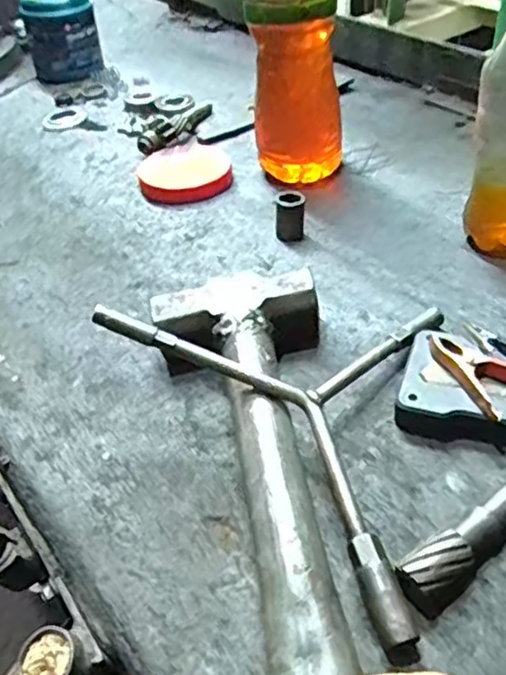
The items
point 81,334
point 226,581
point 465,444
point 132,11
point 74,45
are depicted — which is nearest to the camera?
point 226,581

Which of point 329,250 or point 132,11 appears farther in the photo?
point 132,11

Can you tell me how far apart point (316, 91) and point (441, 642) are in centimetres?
44.1

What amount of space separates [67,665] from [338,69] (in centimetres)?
72.2

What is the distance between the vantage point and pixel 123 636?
1.021ft

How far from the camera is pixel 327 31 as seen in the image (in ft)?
1.75

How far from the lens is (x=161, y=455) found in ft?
1.30

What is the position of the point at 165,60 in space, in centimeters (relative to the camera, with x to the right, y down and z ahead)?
(-12.6, -39.7, 92.9)

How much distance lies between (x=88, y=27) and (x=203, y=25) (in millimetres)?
220

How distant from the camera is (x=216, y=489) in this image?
371 mm

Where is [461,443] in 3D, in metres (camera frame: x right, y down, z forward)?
(0.119, 0.061, 0.373)

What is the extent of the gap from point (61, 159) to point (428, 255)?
42.0 cm

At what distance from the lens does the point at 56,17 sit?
0.83 meters

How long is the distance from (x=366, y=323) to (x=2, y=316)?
11.35 inches

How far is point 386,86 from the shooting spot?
769 mm

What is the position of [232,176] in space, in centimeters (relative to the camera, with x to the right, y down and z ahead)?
(-1.9, -15.4, 62.3)

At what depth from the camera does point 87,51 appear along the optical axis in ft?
2.84

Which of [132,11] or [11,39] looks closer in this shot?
[11,39]

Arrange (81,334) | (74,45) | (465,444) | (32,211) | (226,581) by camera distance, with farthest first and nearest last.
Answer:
(74,45) > (32,211) > (81,334) > (465,444) > (226,581)

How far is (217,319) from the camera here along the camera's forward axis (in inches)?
16.65

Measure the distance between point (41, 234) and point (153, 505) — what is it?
339 millimetres

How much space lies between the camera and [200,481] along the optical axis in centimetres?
37.7

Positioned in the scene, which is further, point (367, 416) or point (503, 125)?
point (503, 125)
